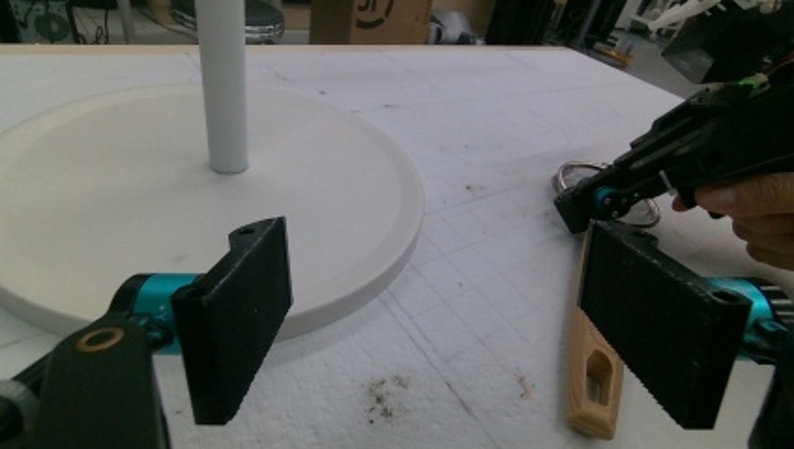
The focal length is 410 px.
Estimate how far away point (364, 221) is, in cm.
20.3
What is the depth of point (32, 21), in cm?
126.6
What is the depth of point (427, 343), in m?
0.167
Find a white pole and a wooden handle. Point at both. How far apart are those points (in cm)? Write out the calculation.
White pole: at (229, 98), depth ≈ 18.6 cm
Wooden handle: at (594, 360), depth ≈ 15.8 cm
Offset across the image ≈ 19.0 cm
Depth offset = 18.6 − 15.8 = 2.8 cm
Total distance = √(offset across the image² + depth offset²) = √(19.0² + 2.8²) = 19.2 cm
